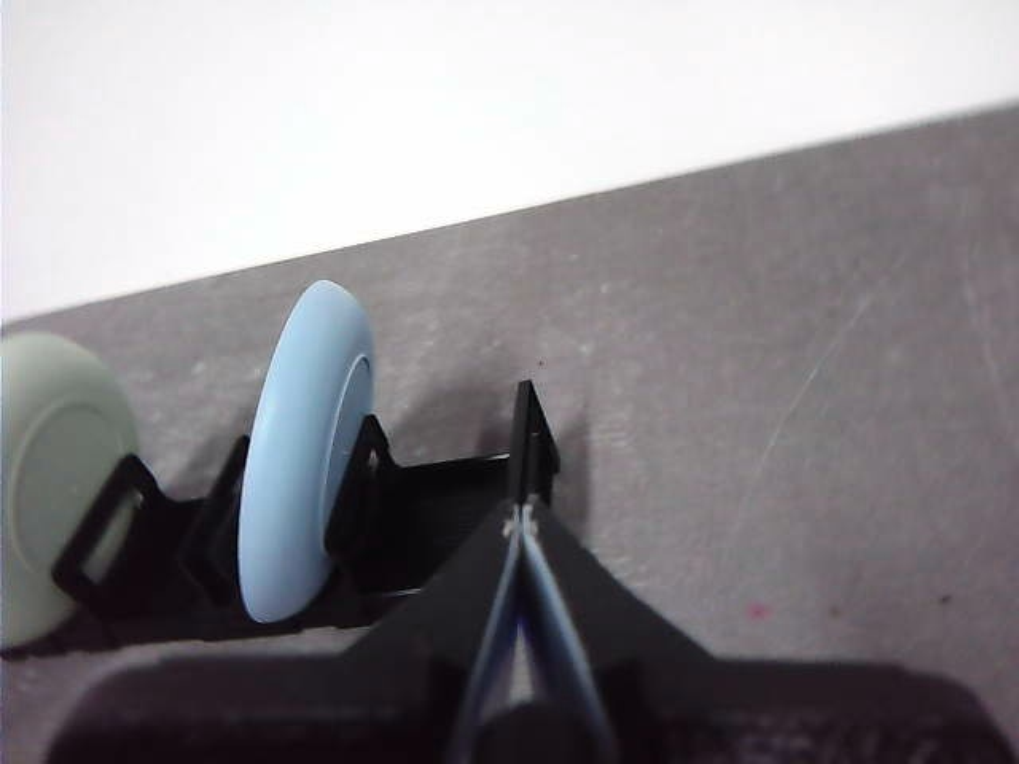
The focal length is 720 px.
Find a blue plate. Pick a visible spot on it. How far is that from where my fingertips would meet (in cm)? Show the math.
Where the fingertips would meet: pixel (521, 518), depth ≈ 13.4 cm
Blue plate: pixel (303, 448), depth ≈ 34.4 cm
Ahead = object depth − fingertip depth = 34.4 − 13.4 = 21.0 cm
Right of the fingertips ≈ -10.5 cm
Down from the fingertips ≈ 0.7 cm
Distance = √(ahead² + right² + down²) = √(21.0² + (-10.5)² + 0.7²) = 23.5 cm
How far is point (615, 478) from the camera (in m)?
0.477
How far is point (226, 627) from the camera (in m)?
0.458
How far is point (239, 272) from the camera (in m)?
0.886
